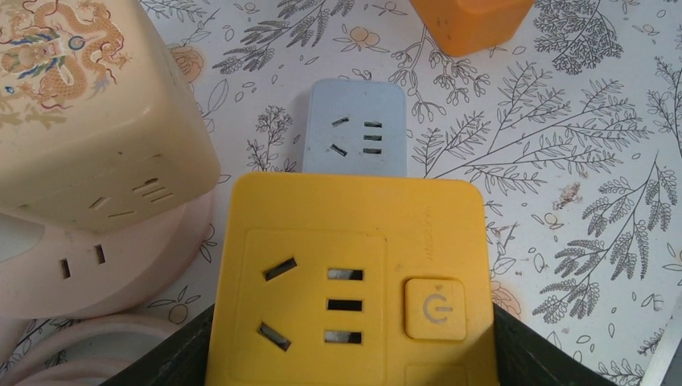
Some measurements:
What's the distance to pixel (629, 210) from the camera position? Reply in plain English.
Answer:
The depth is 17.3 cm.
i need the depth for pixel (240, 237)
Reply in plain English.
Answer:
Approximately 7.3 cm.
distance camera pixel (609, 244)
Reply in plain English.
Answer:
16.7 cm.
What's the distance to pixel (26, 53) from the camera position? Reply in plain English.
Answer:
I'd say 8.7 cm.
How far would I have to move to get from pixel (26, 53) to pixel (43, 212) in a straight line? Reply in plain English.
Answer:
Best guess: 4.4 cm.
depth of pixel (43, 212)
Reply in plain English.
Answer:
Somewhere near 10.0 cm.
